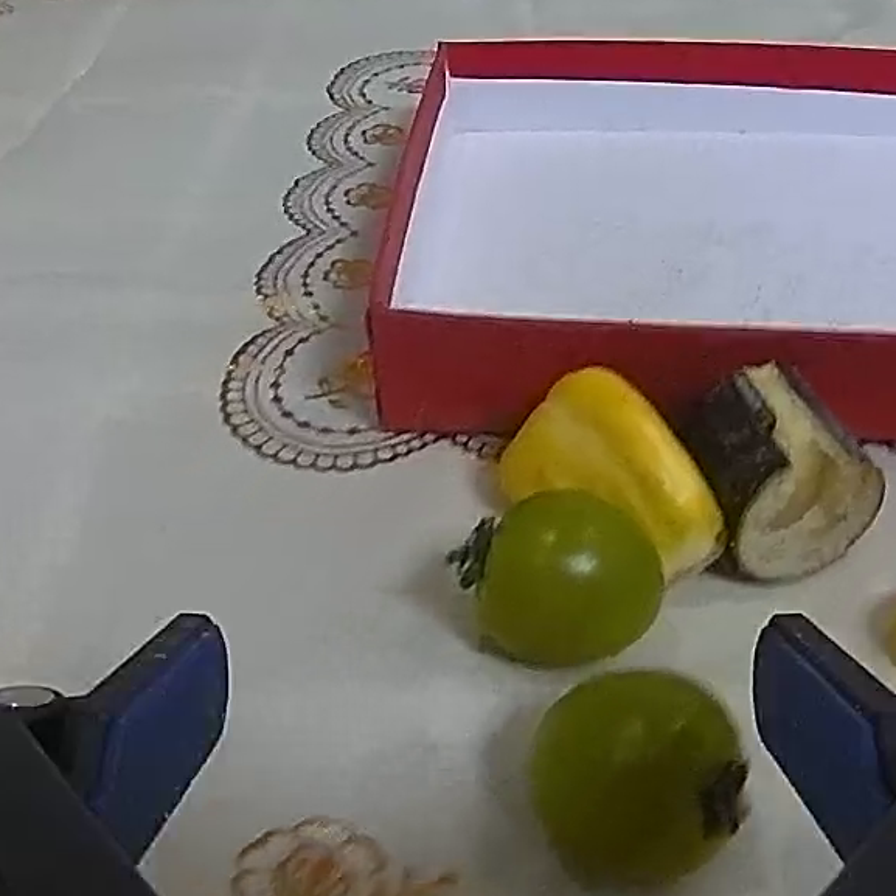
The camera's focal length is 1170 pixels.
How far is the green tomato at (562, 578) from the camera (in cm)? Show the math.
Actual size ≈ 3.4 cm
Edges: (479, 611), (653, 543)
Apparent size = √((653 - 479)² + (611 - 543)²) = 187 px
Depth = focal length · actual size / apparent size = 1170 · 3.4 / 187 = 21.3 cm
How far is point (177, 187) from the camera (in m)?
0.39
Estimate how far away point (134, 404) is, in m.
0.29
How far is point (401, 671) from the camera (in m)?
0.22
